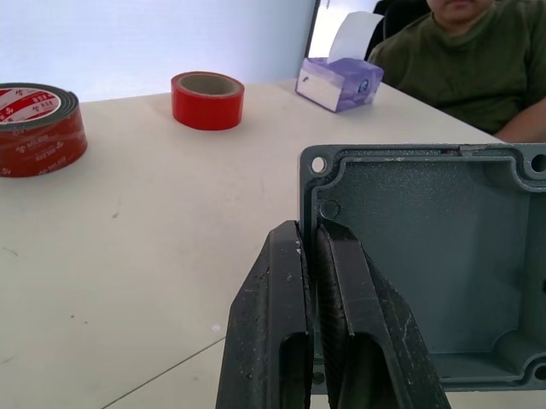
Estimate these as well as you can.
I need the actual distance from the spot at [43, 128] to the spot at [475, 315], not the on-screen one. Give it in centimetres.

38.2 centimetres

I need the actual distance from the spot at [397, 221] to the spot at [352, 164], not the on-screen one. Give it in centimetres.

2.3 centimetres

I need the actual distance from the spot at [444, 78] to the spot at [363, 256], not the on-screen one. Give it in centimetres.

100.4 centimetres

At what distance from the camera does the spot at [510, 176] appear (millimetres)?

96 millimetres

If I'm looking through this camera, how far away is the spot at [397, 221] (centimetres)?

10.3 centimetres

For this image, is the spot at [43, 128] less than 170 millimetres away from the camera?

no

